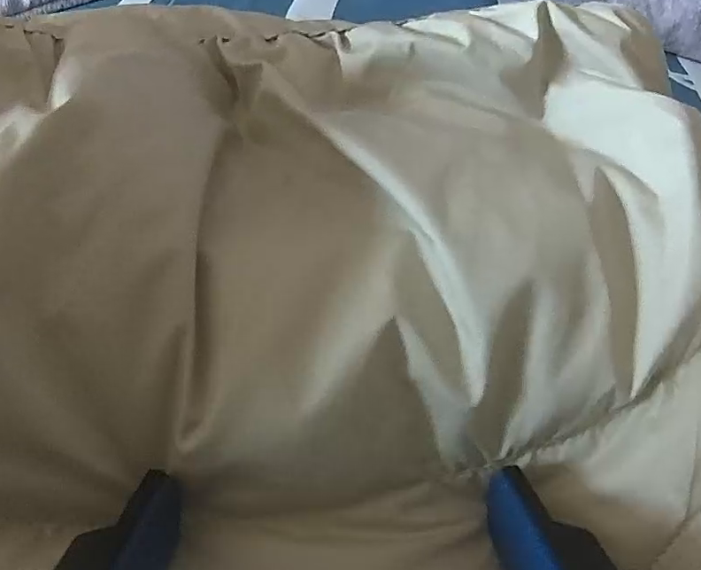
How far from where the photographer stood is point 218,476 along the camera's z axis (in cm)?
9.8

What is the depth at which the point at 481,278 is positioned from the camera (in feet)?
0.34

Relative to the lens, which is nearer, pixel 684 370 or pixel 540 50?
pixel 684 370

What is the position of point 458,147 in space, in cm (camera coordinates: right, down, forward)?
(2.5, -3.3, 12.5)

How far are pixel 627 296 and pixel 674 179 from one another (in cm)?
3.3

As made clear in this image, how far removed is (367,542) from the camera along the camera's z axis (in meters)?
0.10

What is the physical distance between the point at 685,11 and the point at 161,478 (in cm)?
36.8

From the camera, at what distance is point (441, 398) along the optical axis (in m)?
0.10

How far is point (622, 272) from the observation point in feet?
0.36

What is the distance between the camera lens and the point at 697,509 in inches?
3.79

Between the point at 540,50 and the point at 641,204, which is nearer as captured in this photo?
the point at 641,204

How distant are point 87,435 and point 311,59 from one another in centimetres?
11.8

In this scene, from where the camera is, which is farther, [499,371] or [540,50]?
[540,50]

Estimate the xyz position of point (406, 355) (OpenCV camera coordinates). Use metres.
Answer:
(0.011, 0.013, 0.102)

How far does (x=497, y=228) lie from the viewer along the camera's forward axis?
110 mm

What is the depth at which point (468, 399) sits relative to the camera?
0.10 metres

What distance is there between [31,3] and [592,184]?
397 millimetres

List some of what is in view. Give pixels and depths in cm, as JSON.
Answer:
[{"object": "puffy cream padded jacket", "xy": [204, 266], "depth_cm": 10.8}]
